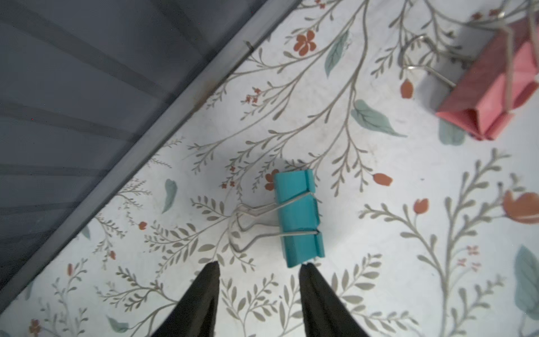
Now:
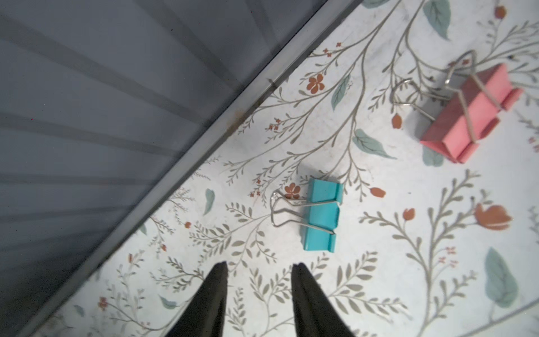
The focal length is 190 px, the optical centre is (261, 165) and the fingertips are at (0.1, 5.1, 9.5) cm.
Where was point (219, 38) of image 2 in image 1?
out of view
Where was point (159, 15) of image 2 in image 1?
out of view
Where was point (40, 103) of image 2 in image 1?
out of view
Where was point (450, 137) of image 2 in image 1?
[484, 103]
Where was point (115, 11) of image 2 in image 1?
out of view
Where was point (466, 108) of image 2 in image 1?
[511, 61]
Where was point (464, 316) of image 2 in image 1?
[488, 332]
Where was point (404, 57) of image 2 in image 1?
[416, 8]
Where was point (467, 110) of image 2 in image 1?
[511, 65]
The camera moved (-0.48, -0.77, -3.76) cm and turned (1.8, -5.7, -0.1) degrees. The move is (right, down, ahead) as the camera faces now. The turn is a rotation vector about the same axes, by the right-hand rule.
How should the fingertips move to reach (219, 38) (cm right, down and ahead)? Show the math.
Match in image 1: out of view, so can't triangulate
Estimated depth ≈ 16.1 cm
Right of the camera ≈ -3.6 cm
Down from the camera ≈ -10.0 cm
Offset = (right, down, depth) - fingertips = (-3.6, -10.0, 16.1) - (0.1, 5.1, 9.5) = (-3.7, -15.1, 6.6) cm
If I closed now, would that point be between the fingertips? no
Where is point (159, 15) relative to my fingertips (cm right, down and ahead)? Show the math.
Match in image 1: out of view, so can't triangulate
Estimated depth ≈ 12.5 cm
Right of the camera ≈ -6.8 cm
Down from the camera ≈ -9.2 cm
Offset = (right, down, depth) - fingertips = (-6.8, -9.2, 12.5) - (0.1, 5.1, 9.5) = (-6.9, -14.3, 3.0) cm
If I closed now, would that point be between the fingertips? no
